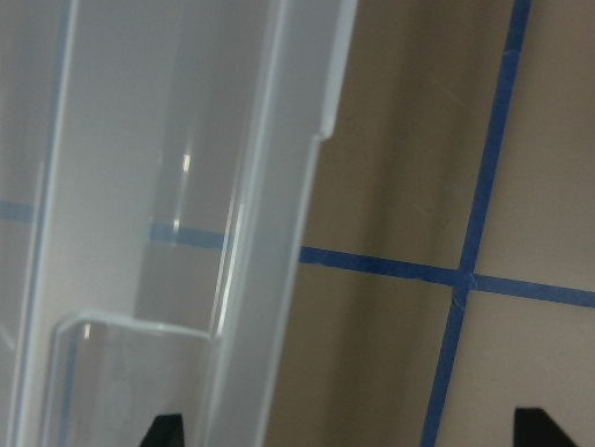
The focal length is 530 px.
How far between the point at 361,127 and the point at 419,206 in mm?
59

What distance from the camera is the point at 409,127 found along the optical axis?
1.021 ft

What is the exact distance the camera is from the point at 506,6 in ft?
0.991

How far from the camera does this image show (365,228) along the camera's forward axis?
319 millimetres

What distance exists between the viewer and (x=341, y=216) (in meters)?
0.318

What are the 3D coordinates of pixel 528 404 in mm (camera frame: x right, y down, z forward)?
(149, 117, 339)

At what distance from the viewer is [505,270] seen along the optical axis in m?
0.325

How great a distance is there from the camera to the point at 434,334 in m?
0.330

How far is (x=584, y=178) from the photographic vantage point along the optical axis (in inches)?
12.53

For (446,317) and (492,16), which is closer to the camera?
(492,16)

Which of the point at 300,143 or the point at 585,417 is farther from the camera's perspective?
the point at 585,417

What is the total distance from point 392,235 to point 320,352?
0.085 metres

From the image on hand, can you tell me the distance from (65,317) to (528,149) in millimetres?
293

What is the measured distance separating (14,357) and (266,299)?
0.506 ft

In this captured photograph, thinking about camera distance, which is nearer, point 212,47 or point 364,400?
point 212,47

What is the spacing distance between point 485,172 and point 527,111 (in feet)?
0.140

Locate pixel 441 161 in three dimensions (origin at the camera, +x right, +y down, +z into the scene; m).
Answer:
(0.086, -0.037, 0.315)

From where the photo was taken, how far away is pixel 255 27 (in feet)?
0.986

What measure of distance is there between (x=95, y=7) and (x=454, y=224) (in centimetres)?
23.9

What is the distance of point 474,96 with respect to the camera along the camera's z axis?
309 mm

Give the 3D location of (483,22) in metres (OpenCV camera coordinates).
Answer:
(0.107, -0.115, 0.303)
